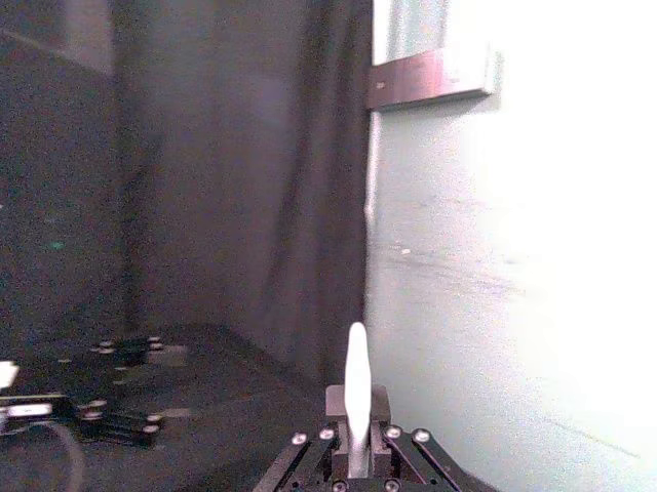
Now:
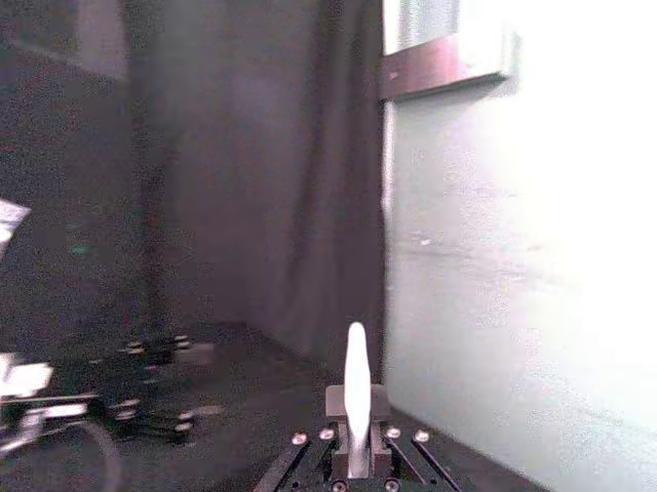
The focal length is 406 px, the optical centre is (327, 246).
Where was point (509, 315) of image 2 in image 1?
[485, 326]
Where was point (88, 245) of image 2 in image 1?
[66, 240]
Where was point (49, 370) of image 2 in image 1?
[16, 368]
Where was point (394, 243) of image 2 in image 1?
[375, 251]
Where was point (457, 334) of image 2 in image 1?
[433, 343]
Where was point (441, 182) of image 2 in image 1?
[424, 193]
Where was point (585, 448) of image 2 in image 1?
[553, 459]
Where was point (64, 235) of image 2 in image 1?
[40, 228]
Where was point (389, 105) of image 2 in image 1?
[375, 114]
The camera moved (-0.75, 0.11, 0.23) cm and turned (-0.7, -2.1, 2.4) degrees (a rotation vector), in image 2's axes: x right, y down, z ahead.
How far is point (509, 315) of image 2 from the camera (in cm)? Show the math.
Same point in image 1: (485, 326)
Lens distortion: small
Corrected for the turn = (485, 326) rotated by (0.7, 2.1, -2.4) degrees = (505, 315)
Disparity in x = 505 - 509 = -4 px, too small to triangulate
Estimated depth: about 70.6 cm
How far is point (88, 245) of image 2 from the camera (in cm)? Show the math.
Same point in image 1: (66, 240)
Lens distortion: small
Corrected for the turn = (66, 240) rotated by (0.7, 2.1, -2.4) degrees = (86, 246)
Disparity in x = 86 - 88 = -2 px, too small to triangulate
Estimated depth: about 70.1 cm
